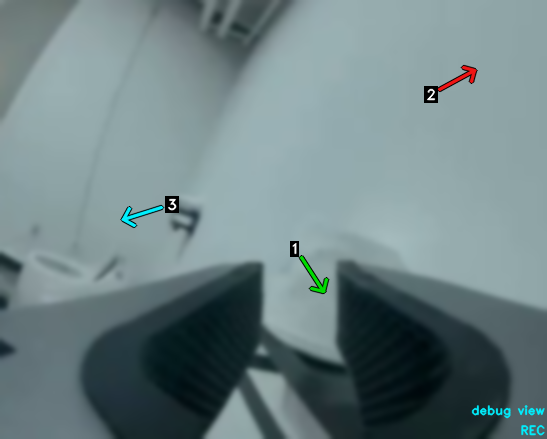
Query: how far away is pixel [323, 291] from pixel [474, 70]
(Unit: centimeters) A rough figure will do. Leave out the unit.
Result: 27
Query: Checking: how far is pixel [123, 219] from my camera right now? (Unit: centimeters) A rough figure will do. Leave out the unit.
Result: 206
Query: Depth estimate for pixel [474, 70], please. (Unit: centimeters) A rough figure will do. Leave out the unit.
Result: 24
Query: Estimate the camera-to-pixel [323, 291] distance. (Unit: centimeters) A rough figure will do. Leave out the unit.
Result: 24
